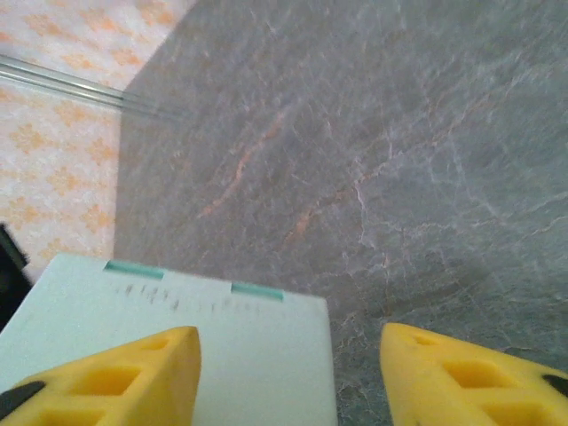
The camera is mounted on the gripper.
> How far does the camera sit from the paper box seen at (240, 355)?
Approximately 104 mm.
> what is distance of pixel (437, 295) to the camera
Approximately 198 mm.
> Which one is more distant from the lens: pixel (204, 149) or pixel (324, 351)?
Pixel (204, 149).
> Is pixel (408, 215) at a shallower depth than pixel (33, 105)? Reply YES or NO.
YES.
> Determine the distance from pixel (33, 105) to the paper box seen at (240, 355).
Approximately 768 mm.
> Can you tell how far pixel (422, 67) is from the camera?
Approximately 218 mm.
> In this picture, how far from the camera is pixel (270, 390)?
Approximately 98 mm.
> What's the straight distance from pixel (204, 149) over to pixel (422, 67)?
Approximately 285 mm.
